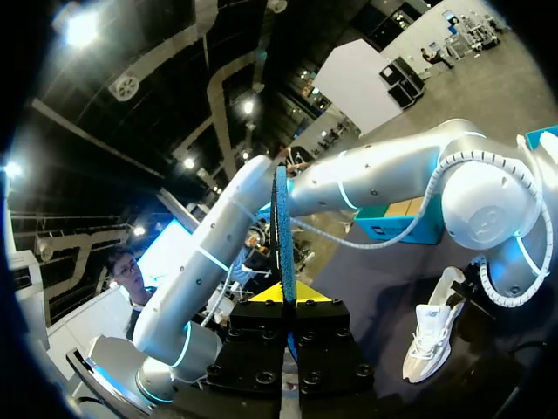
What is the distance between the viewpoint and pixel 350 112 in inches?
207.70

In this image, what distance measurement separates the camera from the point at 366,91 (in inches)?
173.56

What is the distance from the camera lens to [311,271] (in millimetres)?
2662

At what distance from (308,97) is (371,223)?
708.4cm

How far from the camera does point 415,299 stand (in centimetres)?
40.9

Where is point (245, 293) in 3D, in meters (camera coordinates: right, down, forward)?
(-1.028, 1.772, 3.768)

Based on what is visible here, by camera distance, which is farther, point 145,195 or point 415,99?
point 145,195

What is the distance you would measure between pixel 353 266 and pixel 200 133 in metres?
6.759

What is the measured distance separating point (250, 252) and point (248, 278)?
71.6 centimetres

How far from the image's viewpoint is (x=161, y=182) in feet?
17.912

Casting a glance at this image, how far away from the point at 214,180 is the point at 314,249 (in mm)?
5826

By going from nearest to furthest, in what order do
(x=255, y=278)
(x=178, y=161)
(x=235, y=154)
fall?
(x=255, y=278) → (x=178, y=161) → (x=235, y=154)

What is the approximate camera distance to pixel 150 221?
5666mm

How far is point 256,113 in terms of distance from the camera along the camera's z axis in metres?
6.891

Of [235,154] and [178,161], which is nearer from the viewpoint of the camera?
[178,161]

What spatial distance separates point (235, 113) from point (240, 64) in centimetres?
211.8

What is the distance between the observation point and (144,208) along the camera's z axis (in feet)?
16.955

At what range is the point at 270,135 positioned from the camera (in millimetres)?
7482

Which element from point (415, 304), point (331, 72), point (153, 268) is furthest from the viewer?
point (331, 72)

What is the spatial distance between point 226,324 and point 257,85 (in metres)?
7.562

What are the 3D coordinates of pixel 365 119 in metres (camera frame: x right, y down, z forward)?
(2.473, -3.169, 5.148)

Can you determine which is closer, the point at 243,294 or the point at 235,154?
the point at 243,294

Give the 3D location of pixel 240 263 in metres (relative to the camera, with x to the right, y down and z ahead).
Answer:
(-0.875, 0.830, 2.993)
